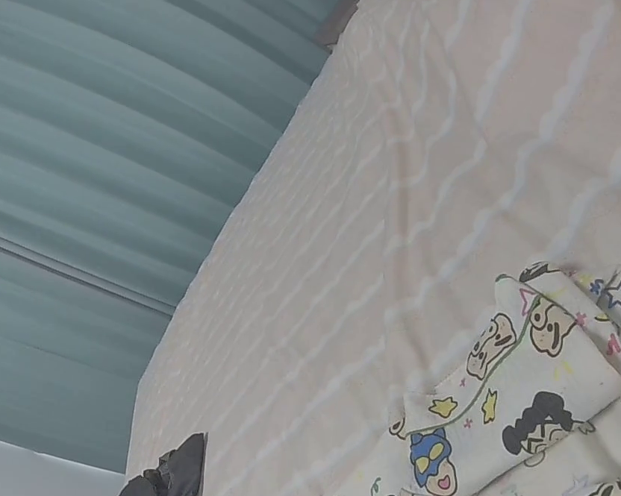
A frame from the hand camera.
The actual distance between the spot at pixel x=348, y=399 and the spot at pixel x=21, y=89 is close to 1.70 metres.
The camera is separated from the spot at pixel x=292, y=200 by 0.87 metres.
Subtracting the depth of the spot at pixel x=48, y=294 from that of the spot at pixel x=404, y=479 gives -1.42 metres.
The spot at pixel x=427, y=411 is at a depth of 0.28 metres.
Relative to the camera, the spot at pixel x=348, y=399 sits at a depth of 0.38 metres.
